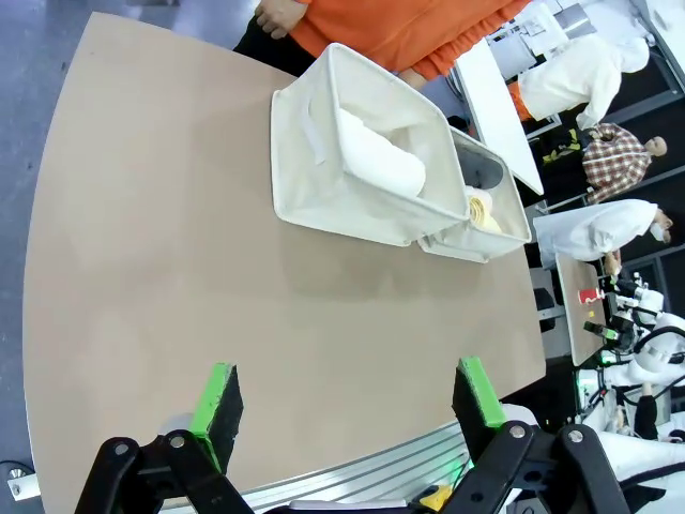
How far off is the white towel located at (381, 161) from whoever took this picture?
It's about 0.567 meters away.

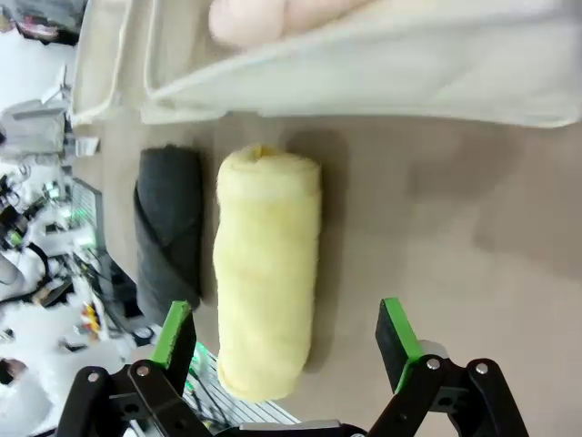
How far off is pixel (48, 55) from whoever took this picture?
It's about 2.802 meters away.

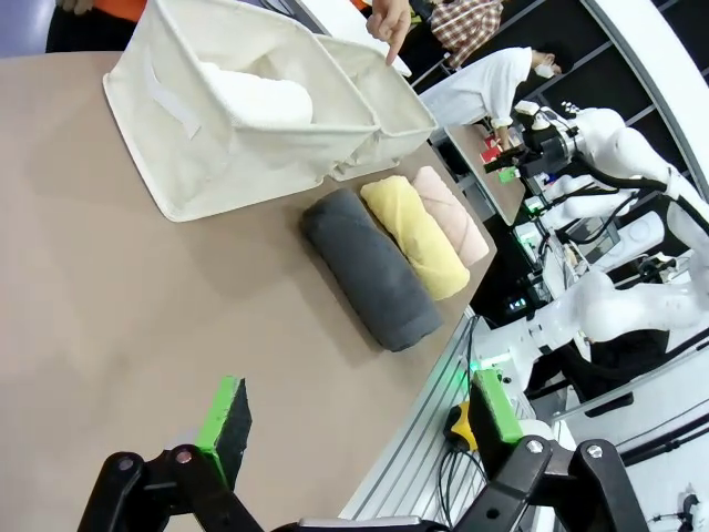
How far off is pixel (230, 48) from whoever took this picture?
It's about 0.467 meters away.

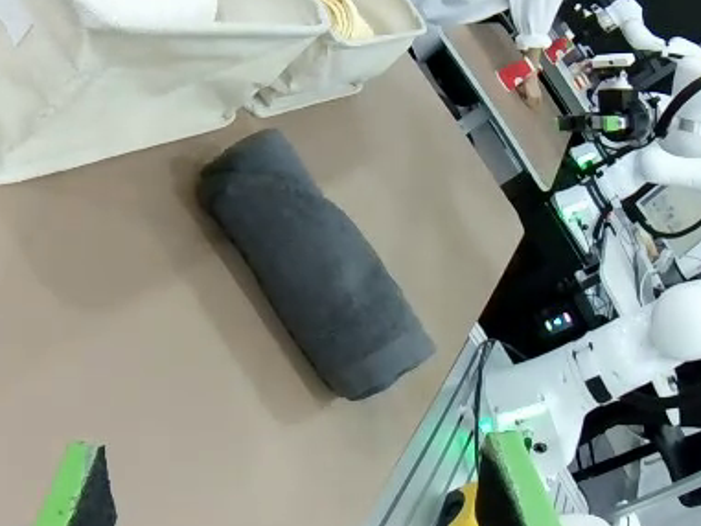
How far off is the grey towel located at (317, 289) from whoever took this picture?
It's about 0.467 meters away.

